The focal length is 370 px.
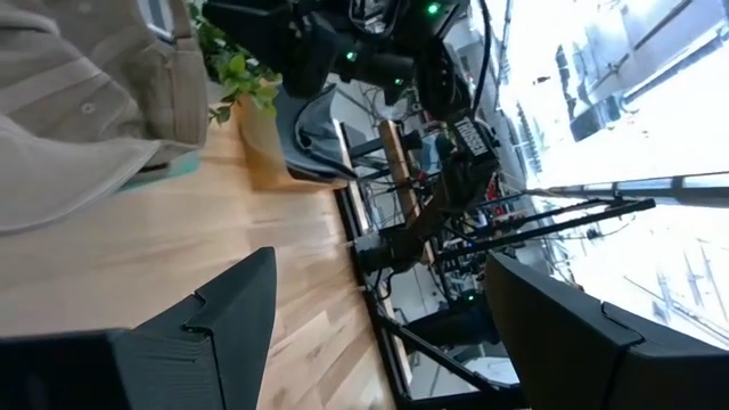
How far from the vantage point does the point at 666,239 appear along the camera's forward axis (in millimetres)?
4167

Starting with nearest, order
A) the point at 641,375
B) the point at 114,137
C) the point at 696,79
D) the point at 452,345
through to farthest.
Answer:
1. the point at 641,375
2. the point at 114,137
3. the point at 452,345
4. the point at 696,79

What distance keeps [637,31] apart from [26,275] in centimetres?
505.2

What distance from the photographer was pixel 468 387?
2.725ft

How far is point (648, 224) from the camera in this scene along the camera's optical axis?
4.355 metres

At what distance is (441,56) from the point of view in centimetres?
38.2

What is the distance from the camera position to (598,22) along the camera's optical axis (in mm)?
4379

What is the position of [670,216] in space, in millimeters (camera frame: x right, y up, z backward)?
(3408, -97, -4103)

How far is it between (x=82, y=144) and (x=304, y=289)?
0.410 meters

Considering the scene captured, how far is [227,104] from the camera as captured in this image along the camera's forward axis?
47.4cm

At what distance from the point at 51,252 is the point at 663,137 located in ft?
15.370

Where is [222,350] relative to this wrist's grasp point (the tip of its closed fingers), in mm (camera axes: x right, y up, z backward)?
(-36, -6, 45)

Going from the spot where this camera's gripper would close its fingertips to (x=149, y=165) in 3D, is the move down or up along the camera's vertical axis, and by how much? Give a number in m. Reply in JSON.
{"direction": "up", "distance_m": 0.055}

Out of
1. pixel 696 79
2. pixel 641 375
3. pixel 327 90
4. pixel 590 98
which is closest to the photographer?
pixel 641 375

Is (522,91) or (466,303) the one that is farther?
(522,91)

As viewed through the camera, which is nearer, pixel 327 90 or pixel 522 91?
pixel 327 90

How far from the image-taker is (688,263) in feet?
12.822

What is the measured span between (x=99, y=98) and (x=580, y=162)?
557.7 cm

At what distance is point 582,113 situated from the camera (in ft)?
15.714

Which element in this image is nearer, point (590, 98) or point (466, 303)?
point (466, 303)

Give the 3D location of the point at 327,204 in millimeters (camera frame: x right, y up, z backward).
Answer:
(-89, 9, -828)

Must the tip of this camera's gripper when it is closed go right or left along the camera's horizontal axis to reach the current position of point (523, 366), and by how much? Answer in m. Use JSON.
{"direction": "right", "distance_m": 0.028}

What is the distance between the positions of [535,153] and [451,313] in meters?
3.597

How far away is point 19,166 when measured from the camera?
230 millimetres

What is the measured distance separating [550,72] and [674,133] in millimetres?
1871

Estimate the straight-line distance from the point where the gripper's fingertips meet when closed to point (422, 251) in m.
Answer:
0.731

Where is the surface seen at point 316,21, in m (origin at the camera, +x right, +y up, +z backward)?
(-0.040, 0.146, -0.287)
